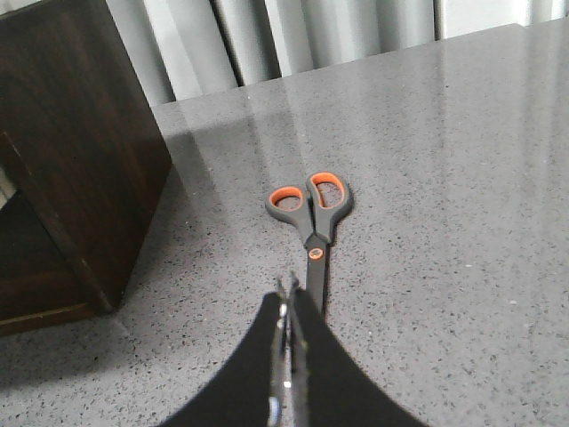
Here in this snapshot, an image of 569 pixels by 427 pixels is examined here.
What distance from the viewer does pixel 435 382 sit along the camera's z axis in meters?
0.233

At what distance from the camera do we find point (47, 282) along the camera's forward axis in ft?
1.009

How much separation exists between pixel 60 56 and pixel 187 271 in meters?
0.185

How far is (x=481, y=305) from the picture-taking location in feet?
0.879

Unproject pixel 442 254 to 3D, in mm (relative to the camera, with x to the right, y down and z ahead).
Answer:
(110, 36, 311)

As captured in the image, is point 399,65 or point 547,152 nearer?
point 547,152

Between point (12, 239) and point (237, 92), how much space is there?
49.1 cm

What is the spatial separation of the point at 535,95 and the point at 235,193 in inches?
13.49

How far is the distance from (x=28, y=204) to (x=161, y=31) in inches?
18.90

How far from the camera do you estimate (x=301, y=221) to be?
1.195 ft

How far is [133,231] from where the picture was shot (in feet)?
1.254

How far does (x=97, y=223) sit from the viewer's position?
0.323 meters

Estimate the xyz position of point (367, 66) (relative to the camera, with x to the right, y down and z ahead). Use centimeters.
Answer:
(12.5, -21.5, 68.3)

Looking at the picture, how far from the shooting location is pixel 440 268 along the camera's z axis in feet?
0.986

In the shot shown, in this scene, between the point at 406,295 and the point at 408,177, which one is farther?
the point at 408,177

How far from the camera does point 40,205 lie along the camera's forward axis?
0.893ft

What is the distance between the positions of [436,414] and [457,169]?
0.771 feet

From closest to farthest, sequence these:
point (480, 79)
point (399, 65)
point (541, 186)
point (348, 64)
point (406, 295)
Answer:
point (406, 295), point (541, 186), point (480, 79), point (399, 65), point (348, 64)

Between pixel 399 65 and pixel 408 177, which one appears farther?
pixel 399 65

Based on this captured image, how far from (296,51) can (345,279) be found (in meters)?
0.496

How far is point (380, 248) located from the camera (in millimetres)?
331

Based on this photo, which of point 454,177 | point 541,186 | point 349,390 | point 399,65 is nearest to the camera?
point 349,390

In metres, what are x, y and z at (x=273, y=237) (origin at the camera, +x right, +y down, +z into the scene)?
(-0.013, 0.028, 0.372)
